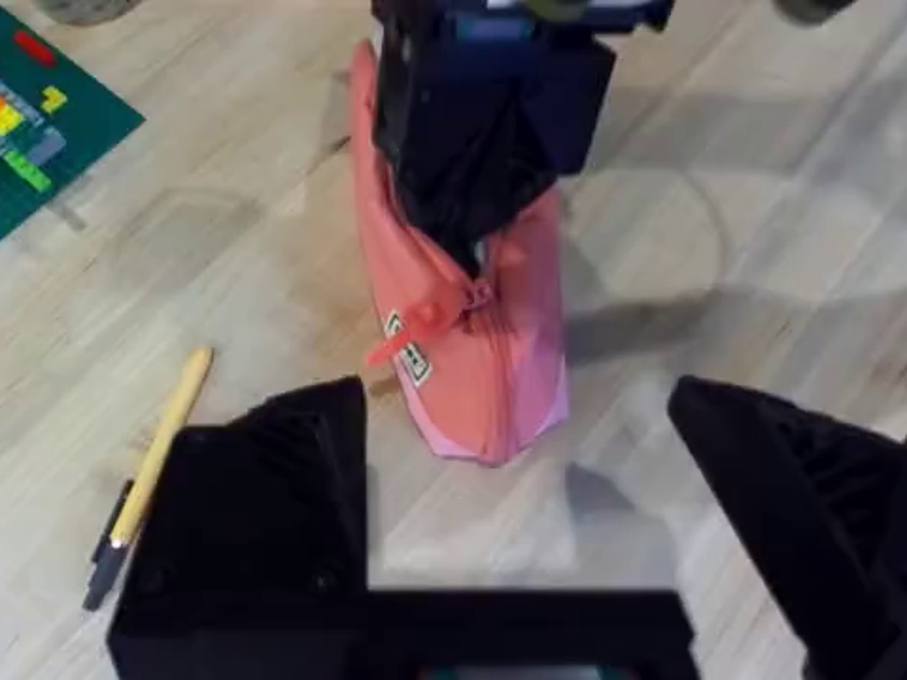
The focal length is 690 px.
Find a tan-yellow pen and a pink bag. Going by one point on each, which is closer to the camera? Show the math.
Tan-yellow pen: pixel (114, 544), depth ≈ 34.3 cm
Pink bag: pixel (471, 342), depth ≈ 29.7 cm
Comparison: 29.7 < 34.3
Closer to the camera: pink bag
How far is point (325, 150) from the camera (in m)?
0.44
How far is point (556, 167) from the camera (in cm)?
30.2
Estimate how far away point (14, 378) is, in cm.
38.7
